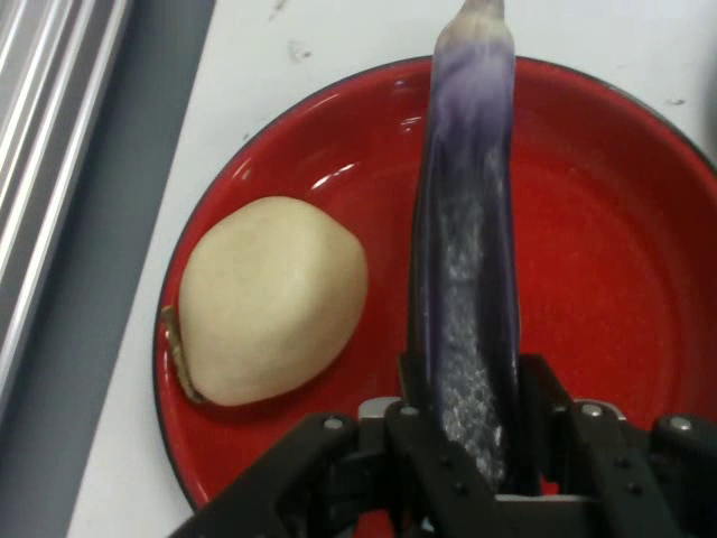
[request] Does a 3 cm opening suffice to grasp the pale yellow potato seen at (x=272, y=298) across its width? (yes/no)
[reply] No
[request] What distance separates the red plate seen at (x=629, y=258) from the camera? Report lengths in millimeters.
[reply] 286 mm
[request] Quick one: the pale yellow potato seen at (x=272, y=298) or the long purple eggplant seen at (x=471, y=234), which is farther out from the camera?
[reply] The pale yellow potato
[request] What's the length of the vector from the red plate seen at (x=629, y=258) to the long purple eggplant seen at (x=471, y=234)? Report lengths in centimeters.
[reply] 13.1 cm
